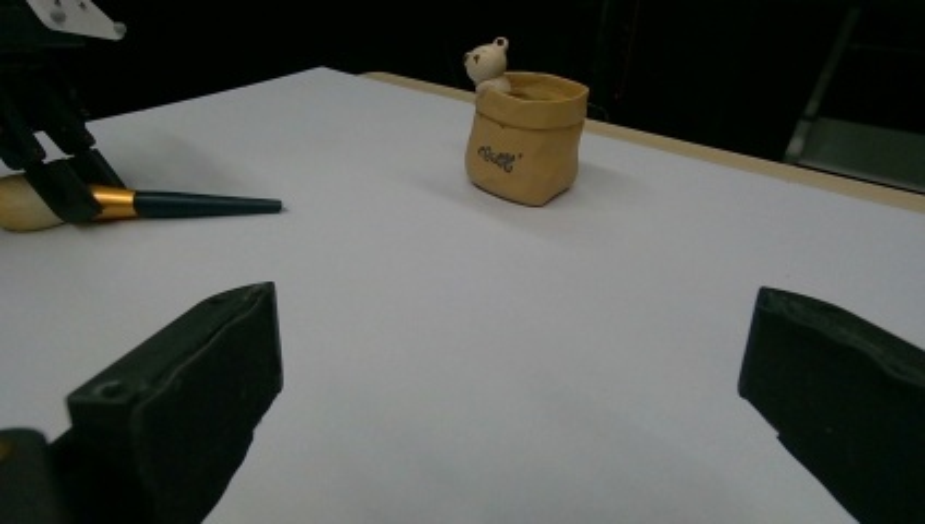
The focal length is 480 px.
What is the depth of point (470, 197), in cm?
35.9
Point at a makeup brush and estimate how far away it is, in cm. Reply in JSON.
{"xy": [27, 215], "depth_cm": 31.4}
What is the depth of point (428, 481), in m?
0.176
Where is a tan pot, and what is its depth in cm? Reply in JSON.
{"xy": [529, 121], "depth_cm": 31.2}
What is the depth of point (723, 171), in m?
0.394
